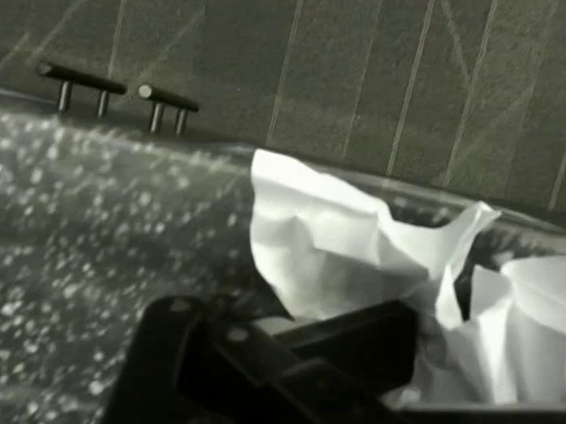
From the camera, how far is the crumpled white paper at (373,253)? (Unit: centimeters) ~13.6 cm
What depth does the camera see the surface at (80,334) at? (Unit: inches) ~6.0 in
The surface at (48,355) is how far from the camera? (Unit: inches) ~6.1 in
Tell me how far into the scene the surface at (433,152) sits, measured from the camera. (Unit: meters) ~0.993 m
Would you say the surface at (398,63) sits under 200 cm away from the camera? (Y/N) Y
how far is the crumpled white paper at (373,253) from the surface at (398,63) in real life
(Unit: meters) ~0.906 m
